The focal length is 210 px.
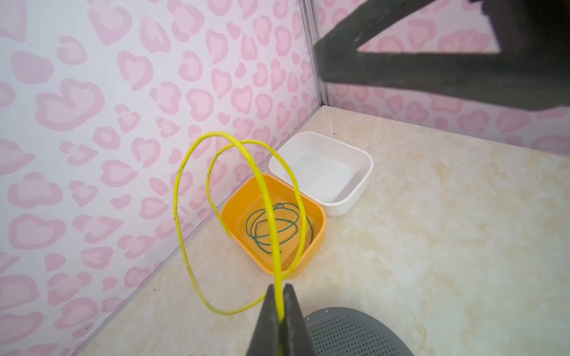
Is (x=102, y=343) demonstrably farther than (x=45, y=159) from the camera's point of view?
Yes

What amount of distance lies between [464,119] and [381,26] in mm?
636

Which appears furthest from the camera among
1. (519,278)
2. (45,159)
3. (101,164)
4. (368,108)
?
(368,108)

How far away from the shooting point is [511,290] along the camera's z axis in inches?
12.59

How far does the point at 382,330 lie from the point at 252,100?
559 millimetres

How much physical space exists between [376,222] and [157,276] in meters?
0.545

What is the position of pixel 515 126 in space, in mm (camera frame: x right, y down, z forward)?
(523, -109, 487)

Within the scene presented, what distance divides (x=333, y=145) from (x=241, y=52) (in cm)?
32.6

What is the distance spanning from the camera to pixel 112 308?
20.31 inches

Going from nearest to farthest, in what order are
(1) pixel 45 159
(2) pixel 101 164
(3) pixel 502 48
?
(3) pixel 502 48 → (1) pixel 45 159 → (2) pixel 101 164

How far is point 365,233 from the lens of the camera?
436 mm

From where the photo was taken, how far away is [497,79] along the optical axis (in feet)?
0.212

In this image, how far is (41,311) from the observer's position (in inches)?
16.42

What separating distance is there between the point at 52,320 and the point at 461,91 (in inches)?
29.17

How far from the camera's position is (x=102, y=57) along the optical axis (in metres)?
0.363

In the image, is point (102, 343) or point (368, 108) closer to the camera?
point (102, 343)

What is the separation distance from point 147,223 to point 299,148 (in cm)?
44.2

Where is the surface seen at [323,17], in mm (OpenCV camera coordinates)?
(114, -440, 613)

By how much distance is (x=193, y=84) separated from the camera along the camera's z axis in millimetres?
480

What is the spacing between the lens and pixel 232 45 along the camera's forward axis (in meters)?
0.511

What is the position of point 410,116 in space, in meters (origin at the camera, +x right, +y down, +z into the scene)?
(0.375, -0.174, 0.634)

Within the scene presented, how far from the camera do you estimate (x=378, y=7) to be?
76mm
